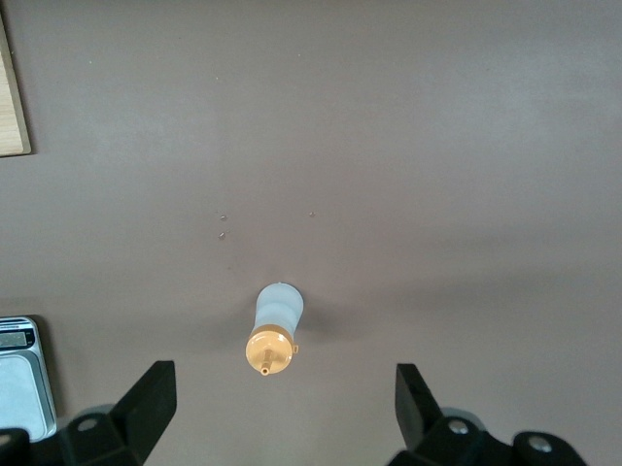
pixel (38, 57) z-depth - 51.9 cm
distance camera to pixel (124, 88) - 52.7 cm
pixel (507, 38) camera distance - 51.7 cm
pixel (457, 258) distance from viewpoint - 57.2 cm
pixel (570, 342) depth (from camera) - 59.7 cm
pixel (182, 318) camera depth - 58.7 cm
